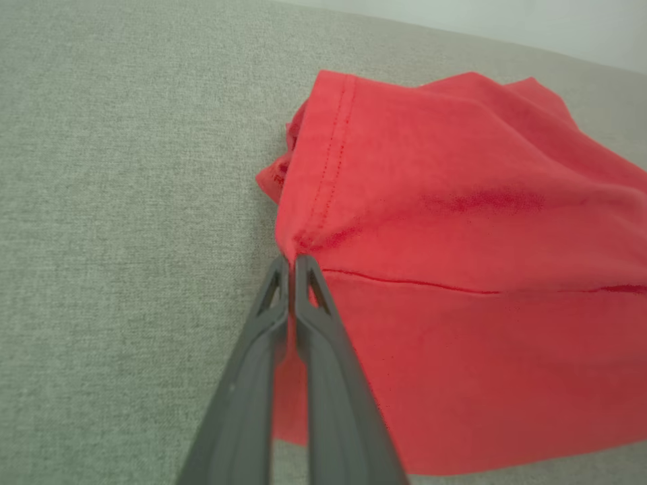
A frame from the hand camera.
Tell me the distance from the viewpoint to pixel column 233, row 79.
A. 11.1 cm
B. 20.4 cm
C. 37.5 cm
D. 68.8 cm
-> B
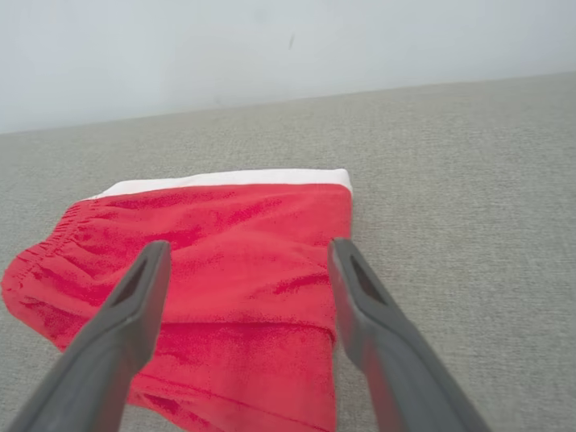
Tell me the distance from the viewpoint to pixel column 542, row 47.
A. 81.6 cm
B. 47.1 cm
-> B
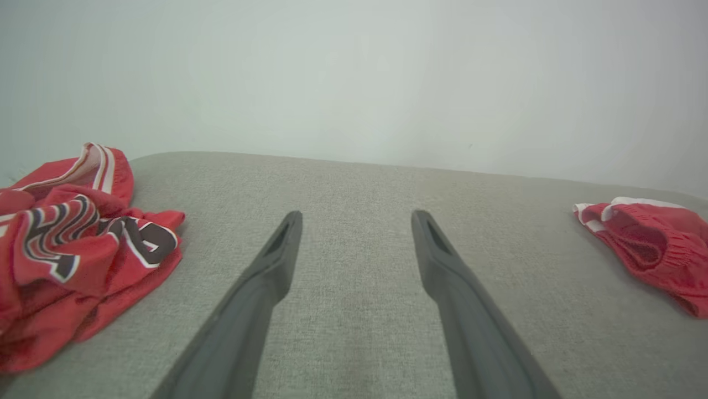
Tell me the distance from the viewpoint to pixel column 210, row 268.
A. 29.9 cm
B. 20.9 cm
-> B
